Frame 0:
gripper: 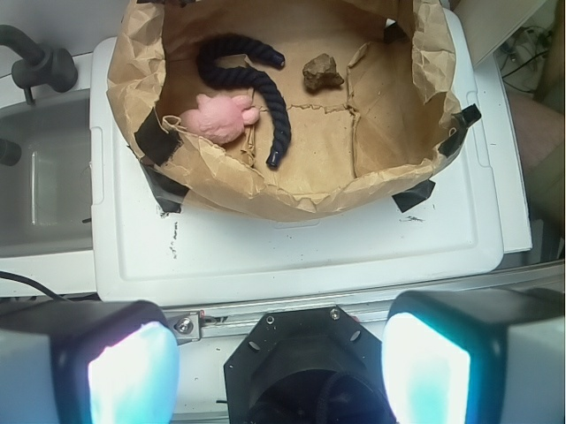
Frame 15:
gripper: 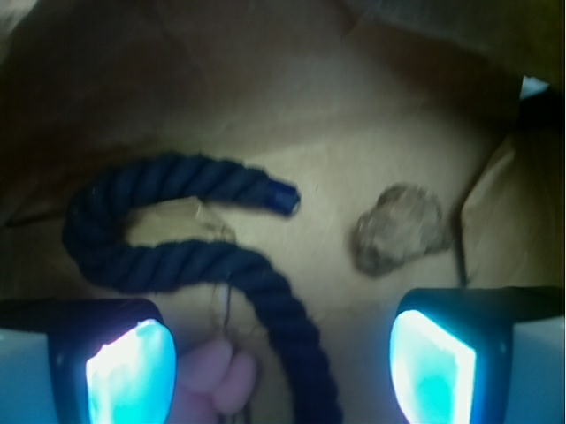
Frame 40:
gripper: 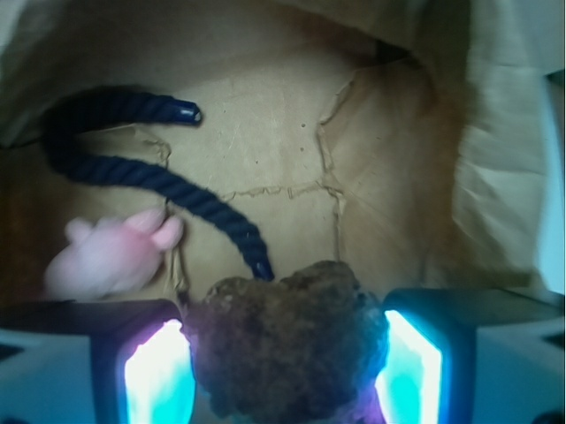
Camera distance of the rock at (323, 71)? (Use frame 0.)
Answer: 27.1 centimeters.
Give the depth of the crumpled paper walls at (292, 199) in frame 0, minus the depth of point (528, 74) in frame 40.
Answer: 8.5 centimeters.
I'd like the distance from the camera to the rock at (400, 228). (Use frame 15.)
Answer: 9.8 centimeters.
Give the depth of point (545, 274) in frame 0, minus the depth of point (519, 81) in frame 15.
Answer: 16.8 centimeters.
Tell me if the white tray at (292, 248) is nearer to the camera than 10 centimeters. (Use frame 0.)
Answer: No.
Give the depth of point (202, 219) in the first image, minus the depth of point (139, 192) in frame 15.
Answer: 18.5 centimeters.
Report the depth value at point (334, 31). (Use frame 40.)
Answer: 16.2 centimeters.
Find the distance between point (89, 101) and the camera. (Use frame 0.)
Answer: 32.0 centimeters.
